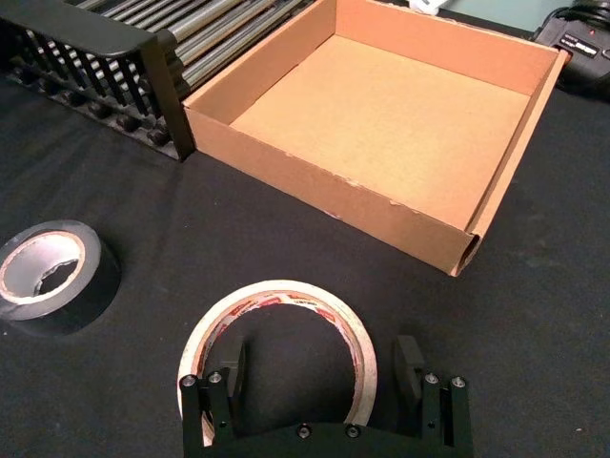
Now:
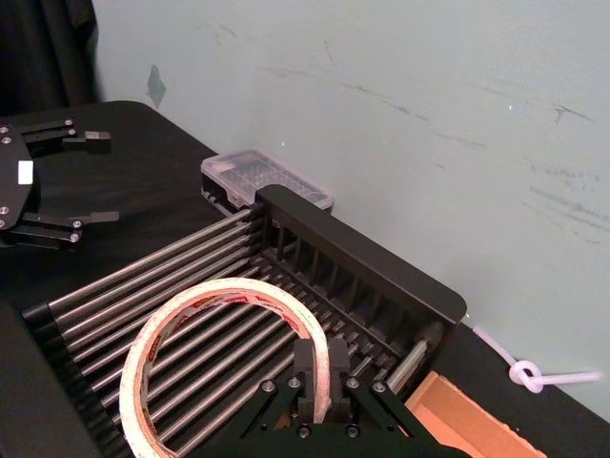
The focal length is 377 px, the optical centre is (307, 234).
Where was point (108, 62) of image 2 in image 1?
out of view
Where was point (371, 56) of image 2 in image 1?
out of view
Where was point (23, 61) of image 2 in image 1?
out of view
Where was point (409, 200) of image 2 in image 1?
out of view
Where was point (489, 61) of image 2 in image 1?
out of view
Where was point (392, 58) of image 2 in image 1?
out of view
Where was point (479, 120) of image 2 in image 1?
out of view
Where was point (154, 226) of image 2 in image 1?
out of view
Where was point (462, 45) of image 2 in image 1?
out of view
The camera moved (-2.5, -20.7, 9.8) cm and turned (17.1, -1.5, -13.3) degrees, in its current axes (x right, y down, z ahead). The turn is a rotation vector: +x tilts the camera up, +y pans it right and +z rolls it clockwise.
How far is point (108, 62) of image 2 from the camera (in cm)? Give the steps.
In image 1: out of view, so can't triangulate
Depth: about 82.6 cm
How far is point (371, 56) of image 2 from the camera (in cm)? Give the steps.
In image 1: out of view, so can't triangulate
Depth: about 35.0 cm
